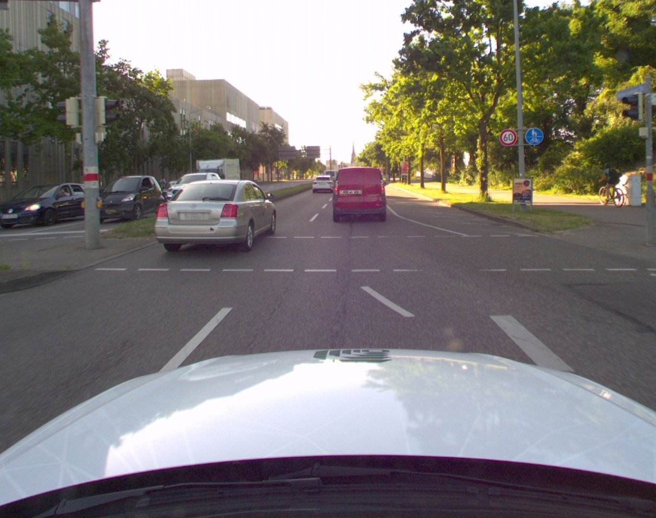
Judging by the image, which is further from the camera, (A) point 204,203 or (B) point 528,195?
(B) point 528,195

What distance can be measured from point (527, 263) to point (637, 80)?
24.4 metres

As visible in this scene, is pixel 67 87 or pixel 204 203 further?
pixel 67 87

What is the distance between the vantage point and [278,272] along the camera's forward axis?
770 cm

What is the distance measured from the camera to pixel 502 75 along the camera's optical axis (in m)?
18.8

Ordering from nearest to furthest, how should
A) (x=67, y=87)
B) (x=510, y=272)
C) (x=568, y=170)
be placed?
(x=510, y=272) → (x=568, y=170) → (x=67, y=87)

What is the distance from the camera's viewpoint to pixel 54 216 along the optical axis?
16226 millimetres

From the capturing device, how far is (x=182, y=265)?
8.36m

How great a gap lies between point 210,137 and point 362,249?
5335 centimetres

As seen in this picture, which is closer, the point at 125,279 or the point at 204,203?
the point at 125,279

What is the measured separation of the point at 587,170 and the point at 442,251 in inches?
754

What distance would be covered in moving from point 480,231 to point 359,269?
19.0 ft

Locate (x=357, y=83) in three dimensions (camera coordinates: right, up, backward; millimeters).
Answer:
(2016, 11613, -29812)

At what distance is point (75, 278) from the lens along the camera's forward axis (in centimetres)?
744

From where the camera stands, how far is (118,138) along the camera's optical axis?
3787cm

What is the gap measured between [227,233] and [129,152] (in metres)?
34.4

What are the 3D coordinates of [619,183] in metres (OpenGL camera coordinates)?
(10.74, 2.69, -16.44)

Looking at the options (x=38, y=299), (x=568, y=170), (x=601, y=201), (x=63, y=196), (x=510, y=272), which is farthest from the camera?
(x=568, y=170)

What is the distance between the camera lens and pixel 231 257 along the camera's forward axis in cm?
909

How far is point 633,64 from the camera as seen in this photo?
29.6m

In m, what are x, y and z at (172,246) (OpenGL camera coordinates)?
(-2.74, 0.25, -8.40)

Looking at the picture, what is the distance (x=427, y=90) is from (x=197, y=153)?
43.4 meters

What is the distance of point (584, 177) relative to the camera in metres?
22.6
